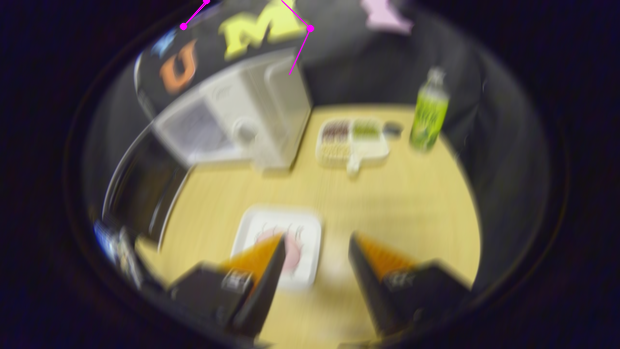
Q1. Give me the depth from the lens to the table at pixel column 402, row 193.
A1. 0.244 m

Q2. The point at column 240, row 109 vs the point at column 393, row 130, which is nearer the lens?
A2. the point at column 240, row 109

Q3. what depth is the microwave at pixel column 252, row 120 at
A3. 0.202 m

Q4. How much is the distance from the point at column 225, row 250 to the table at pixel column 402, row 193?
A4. 0.361 m

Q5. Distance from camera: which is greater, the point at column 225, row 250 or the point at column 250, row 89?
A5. the point at column 225, row 250

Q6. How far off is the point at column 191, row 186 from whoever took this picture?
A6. 0.395 m

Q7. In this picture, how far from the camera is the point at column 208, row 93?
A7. 0.151 m

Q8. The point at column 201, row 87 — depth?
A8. 0.143 m

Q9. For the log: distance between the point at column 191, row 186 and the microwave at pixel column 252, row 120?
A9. 0.383 m

